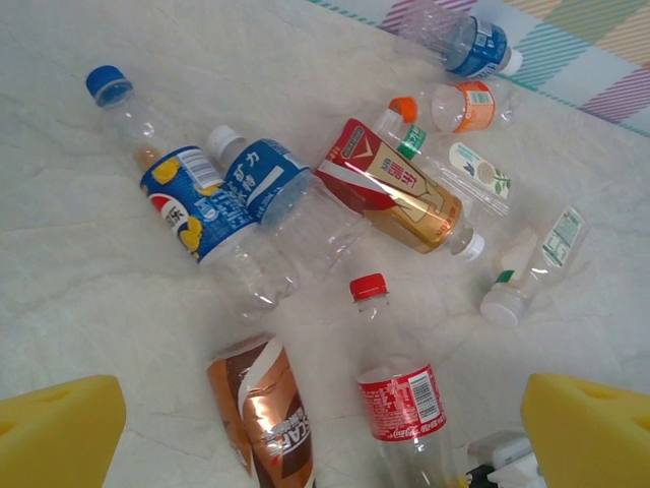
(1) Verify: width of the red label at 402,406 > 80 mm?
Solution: No
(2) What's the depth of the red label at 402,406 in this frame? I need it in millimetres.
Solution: 302 mm
